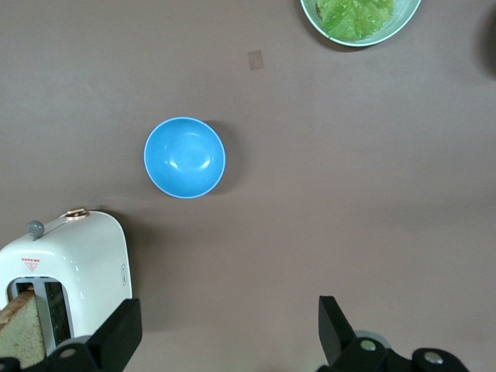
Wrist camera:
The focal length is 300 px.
1. How far past the fingertips, in the pointing direction, is the bread slice @ (20, 325)? Give it in inches.
approx. 10 inches
2. I'd like to know the vertical offset, gripper frame, from my fingers' line to the bread slice @ (20, 325). Give it in inches.
down: 6 inches
3. The bread slice @ (20, 325) sideways from the fingers: how far? Give it in inches.
left: 12 inches
